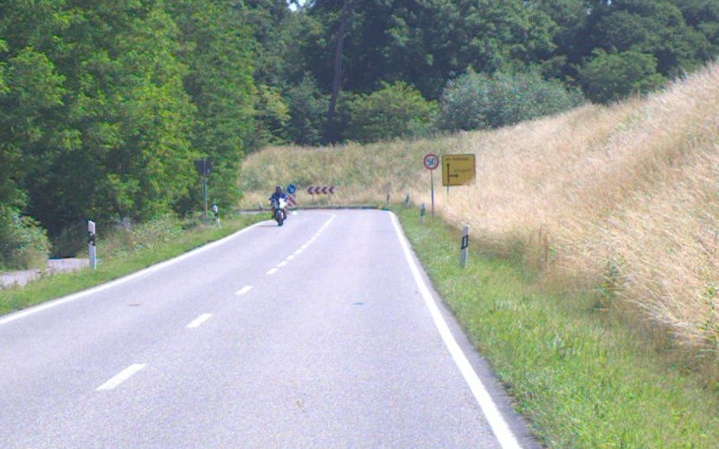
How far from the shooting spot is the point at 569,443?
18.5 m

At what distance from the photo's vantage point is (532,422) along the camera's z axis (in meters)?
20.6

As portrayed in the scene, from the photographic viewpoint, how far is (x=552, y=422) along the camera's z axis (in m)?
20.6

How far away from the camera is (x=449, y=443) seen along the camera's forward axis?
1873 cm

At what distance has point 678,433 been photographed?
17.6 m

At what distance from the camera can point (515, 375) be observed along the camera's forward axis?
25758 millimetres
